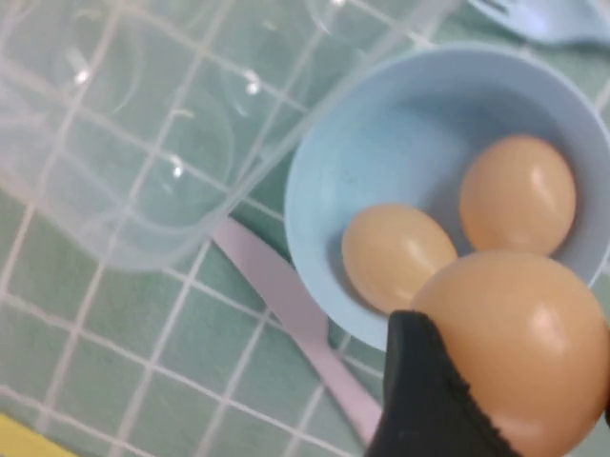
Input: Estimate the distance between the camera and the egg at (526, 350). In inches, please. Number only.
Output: 4.5
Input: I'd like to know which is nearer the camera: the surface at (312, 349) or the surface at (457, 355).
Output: surface at (457, 355)
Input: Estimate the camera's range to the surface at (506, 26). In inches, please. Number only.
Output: 9.6
